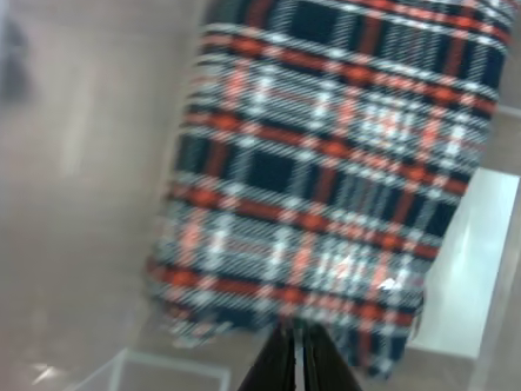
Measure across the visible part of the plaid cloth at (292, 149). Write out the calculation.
True size: about 13.6 cm
Endpoints: (183, 124), (465, 190)
Size in pixels = sqrt((465 - 183)^2 + (190 - 124)^2) = 290 px
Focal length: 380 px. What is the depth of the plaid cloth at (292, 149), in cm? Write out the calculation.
Distance from the camera = focal length * true size / size in pixels = 380 * 13.6 / 290 = 17.8 cm
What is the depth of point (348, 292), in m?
0.182
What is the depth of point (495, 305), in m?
0.258
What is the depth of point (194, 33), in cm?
24.0
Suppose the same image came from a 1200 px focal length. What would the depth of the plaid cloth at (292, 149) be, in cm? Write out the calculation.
Distance from the camera = focal length * true size / size in pixels = 1200 * 13.6 / 290 = 56.3 cm
